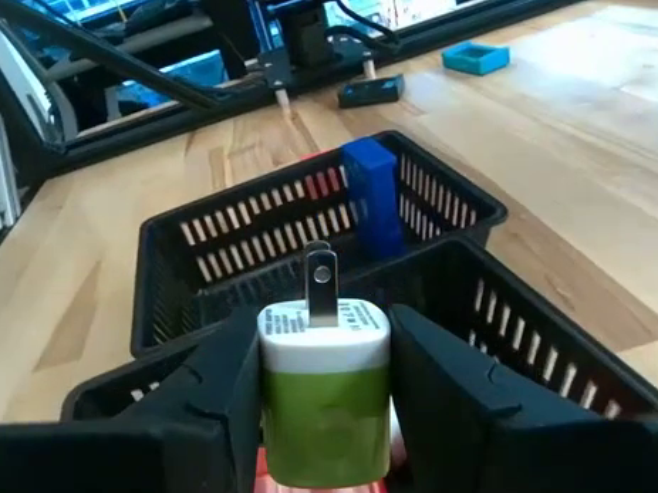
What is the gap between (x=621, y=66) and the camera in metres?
0.390

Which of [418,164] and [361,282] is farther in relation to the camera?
[418,164]

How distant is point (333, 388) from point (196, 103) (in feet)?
1.653

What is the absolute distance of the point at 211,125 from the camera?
0.529m

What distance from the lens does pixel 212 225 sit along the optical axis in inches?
9.99

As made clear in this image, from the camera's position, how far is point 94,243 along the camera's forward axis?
1.182ft

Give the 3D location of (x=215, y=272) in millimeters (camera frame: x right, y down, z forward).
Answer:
(-67, 15, 267)

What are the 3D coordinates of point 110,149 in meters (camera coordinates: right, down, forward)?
(-0.259, -0.114, 0.522)

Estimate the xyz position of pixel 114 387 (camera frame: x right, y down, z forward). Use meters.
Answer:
(-0.074, 0.049, 0.153)

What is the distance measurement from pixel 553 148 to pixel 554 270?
0.123 meters

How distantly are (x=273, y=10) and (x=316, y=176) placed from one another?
34.2 cm

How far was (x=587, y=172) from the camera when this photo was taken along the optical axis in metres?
0.284

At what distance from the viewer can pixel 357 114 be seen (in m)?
0.448

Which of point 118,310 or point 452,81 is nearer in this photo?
point 118,310

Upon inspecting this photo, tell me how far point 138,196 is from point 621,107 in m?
0.393

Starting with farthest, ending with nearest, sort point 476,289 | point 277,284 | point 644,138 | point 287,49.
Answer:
point 287,49 > point 644,138 > point 277,284 > point 476,289

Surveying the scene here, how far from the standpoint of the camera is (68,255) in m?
0.355

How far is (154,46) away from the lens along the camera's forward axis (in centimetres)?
87.1

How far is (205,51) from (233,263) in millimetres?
787

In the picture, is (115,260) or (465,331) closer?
(465,331)

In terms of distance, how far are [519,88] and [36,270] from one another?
0.426m

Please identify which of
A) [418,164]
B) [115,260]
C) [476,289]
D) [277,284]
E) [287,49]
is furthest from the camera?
[287,49]

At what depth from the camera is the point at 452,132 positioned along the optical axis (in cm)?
36.9
